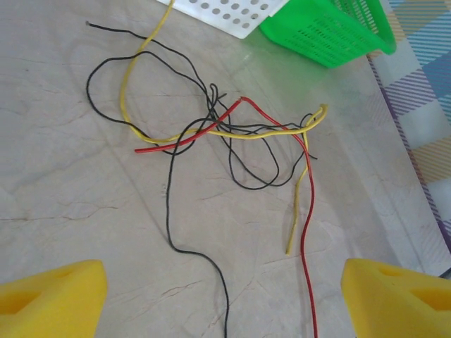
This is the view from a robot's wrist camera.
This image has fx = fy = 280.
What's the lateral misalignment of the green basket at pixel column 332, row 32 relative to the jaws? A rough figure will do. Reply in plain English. I need to move sideways to line up with the green basket at pixel column 332, row 32, and the move is 15 cm to the right.
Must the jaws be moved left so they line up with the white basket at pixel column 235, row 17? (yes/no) No.
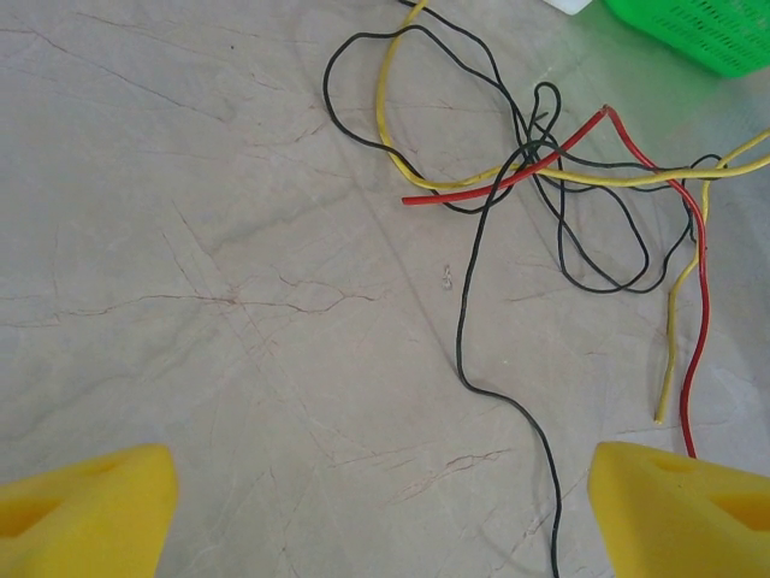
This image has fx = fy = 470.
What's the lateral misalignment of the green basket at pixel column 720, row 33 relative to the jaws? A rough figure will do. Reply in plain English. I need to move sideways to line up with the green basket, and the move is 26 cm to the right.
